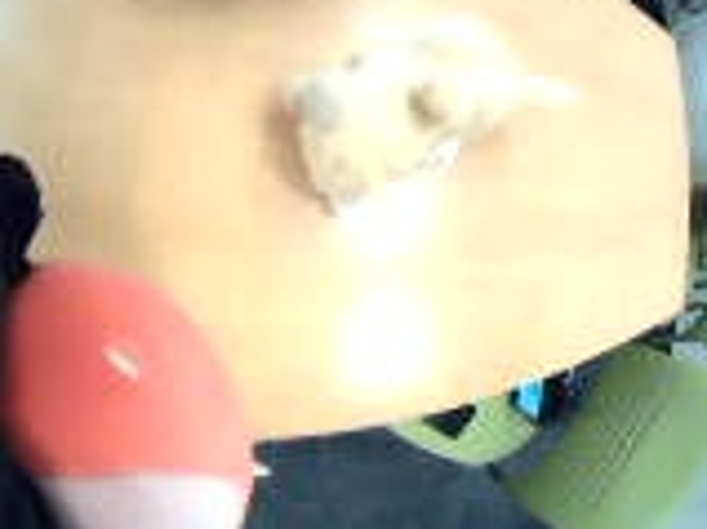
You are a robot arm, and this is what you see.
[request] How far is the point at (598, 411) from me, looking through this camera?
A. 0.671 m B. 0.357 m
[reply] A. 0.671 m
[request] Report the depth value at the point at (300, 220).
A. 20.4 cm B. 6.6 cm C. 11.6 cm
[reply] A. 20.4 cm
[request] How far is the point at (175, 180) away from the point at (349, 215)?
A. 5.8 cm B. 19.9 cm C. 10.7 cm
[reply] C. 10.7 cm
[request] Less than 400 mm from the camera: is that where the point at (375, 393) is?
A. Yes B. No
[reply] A. Yes
